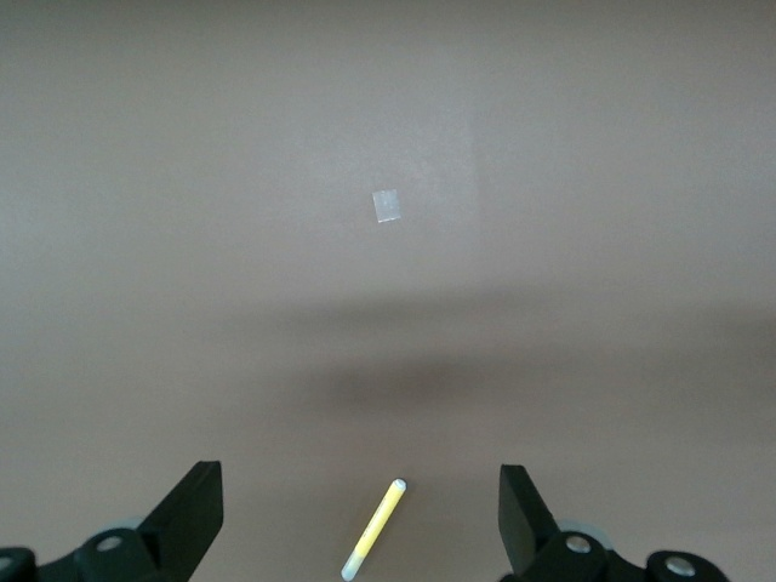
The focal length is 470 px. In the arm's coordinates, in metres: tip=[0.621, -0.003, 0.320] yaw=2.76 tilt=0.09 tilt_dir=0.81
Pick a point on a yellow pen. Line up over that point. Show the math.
Yellow pen: at (397, 488)
Going straight down, the gripper lands at: (391, 303)
Error right in the image ≈ 0.002 m
Error up in the image ≈ -0.203 m
Image right, in the arm's axes = (cos(yaw), sin(yaw)) = (cos(2.76), sin(2.76)) = (-0.928, 0.372)
Image up, in the arm's axes = (-sin(yaw), cos(yaw)) = (-0.372, -0.928)
Move = error right × image right + error up × image up = 0.002 × (-0.928, 0.372) + (-0.203) × (-0.372, -0.928) = (0.074, 0.189) m
New position = tip + move = (0.621, -0.003) + (0.074, 0.189) = (0.695, 0.186) m
Distance to move = √(0.074² + 0.189²) = 0.203 m
Lined up before the move (within 0.02 m)? 0.203 ≥ 0.02, so no
